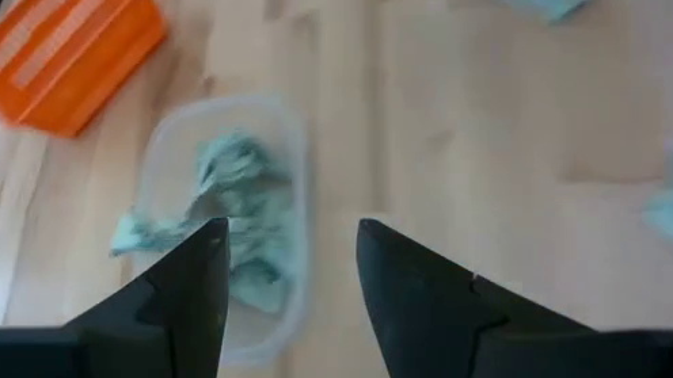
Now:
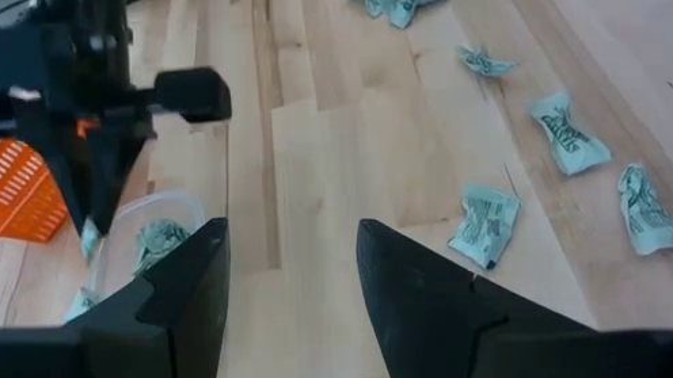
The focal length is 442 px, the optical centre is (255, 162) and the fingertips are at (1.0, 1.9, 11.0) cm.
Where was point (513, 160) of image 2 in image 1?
out of view
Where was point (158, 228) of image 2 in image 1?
[226, 142]
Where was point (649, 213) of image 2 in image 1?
out of view
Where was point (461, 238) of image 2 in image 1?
[666, 210]
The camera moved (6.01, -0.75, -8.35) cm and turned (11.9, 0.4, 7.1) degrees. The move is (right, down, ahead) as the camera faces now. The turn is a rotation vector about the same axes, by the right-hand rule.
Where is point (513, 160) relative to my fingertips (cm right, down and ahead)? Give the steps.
Same point in image 1: out of view, so can't triangulate
Depth ≈ 29.5 cm
Right of the camera ≈ 17.4 cm
Down from the camera ≈ -0.1 cm
From the fingertips = (right, down, depth) - fingertips = (17.4, -0.1, 29.5) - (1.0, 1.9, 11.0) = (16.4, -2.0, 18.5) cm
If I closed now, would that point be between the fingertips? no
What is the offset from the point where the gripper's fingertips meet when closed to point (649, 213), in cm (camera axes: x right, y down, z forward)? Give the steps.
Same point in image 1: out of view, so can't triangulate
Depth ≈ 24.3 cm
Right of the camera ≈ 22.0 cm
Down from the camera ≈ 2.8 cm
From the fingertips = (right, down, depth) - fingertips = (22.0, 2.8, 24.3) - (1.0, 1.9, 11.0) = (21.0, 0.9, 13.3) cm
If I closed now, would that point be between the fingertips? no
